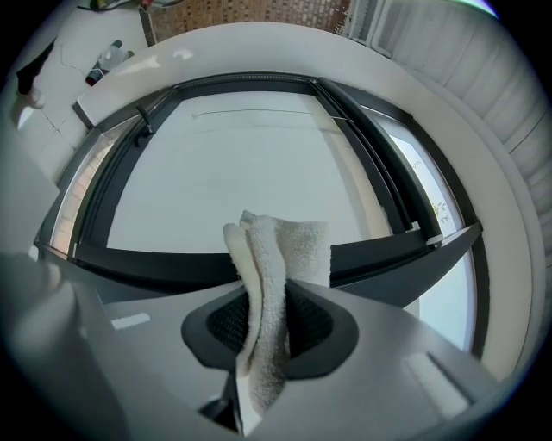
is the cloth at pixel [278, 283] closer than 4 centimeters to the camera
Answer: No
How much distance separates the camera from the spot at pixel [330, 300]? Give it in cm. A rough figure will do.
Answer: 7 centimeters
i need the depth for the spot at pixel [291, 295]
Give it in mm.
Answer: 88 millimeters
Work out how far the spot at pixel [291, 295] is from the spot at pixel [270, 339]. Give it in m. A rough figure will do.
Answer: 0.04 meters
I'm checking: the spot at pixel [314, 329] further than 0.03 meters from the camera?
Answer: Yes
